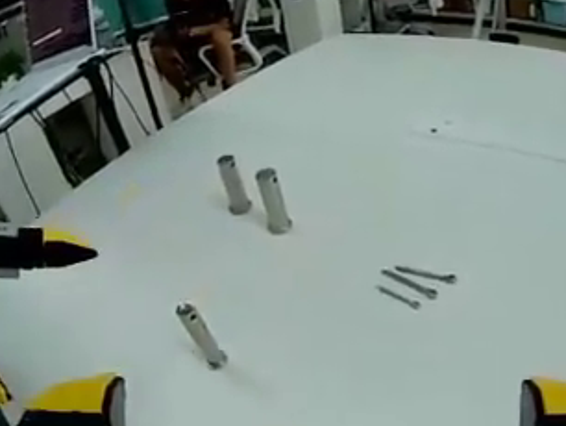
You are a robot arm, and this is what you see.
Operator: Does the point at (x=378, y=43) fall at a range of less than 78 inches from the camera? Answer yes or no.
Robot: yes
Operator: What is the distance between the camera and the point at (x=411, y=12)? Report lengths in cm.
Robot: Looks like 359.4 centimetres.
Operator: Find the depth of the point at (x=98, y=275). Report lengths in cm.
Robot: Approximately 39.6 centimetres.
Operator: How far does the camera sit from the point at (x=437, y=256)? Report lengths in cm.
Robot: Roughly 32.2 centimetres from the viewpoint.
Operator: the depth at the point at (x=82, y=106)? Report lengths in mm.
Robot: It's roughly 2077 millimetres from the lens.
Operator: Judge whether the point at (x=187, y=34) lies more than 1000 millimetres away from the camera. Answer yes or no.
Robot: yes
